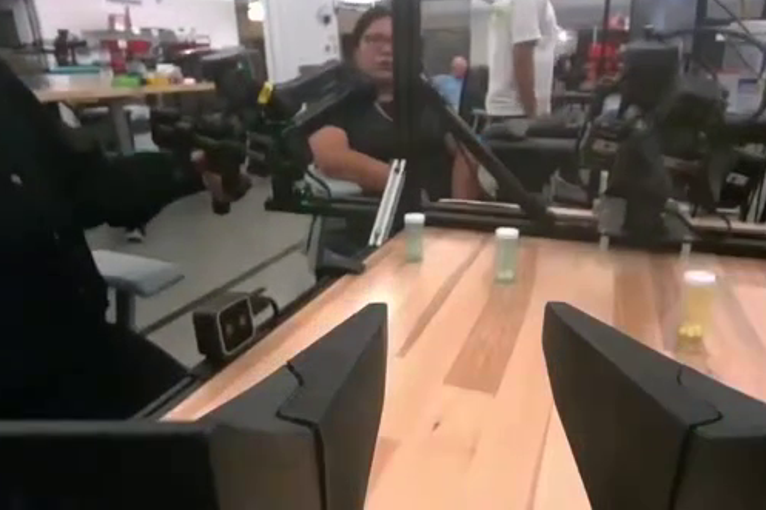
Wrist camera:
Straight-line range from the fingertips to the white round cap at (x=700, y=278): 42.2 cm.
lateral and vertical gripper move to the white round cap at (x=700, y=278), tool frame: 24.5 cm to the right; 14.0 cm down.
